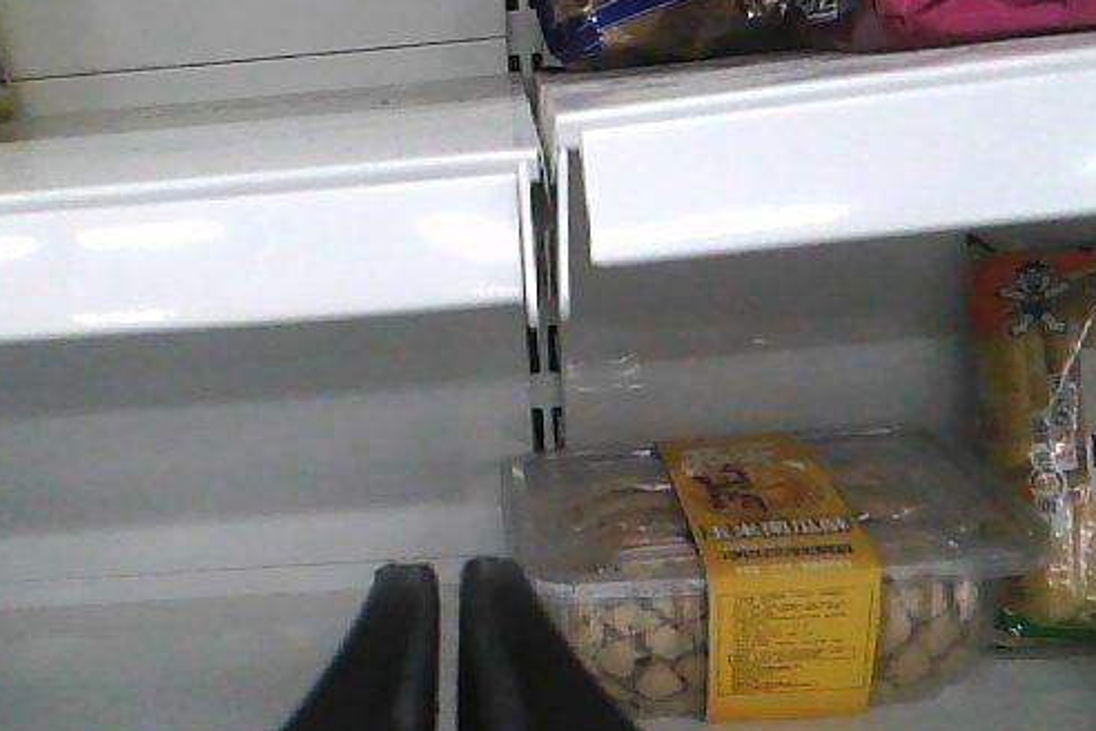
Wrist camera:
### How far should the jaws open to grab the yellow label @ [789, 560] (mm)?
It measures about 72 mm.

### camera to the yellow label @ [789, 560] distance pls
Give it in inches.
Maybe 18.7 in.

